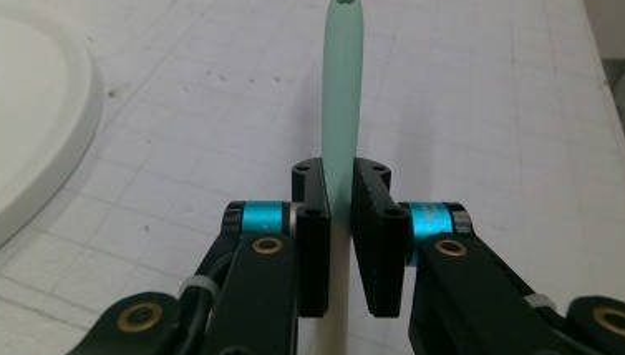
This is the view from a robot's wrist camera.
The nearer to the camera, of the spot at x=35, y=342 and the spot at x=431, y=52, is the spot at x=35, y=342.
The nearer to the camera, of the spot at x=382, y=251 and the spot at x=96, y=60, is the spot at x=382, y=251.
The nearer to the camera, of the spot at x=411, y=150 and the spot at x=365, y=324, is the spot at x=365, y=324.
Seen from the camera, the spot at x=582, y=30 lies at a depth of 23.9 centimeters.
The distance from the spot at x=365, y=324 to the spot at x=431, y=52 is 17.1 centimeters.
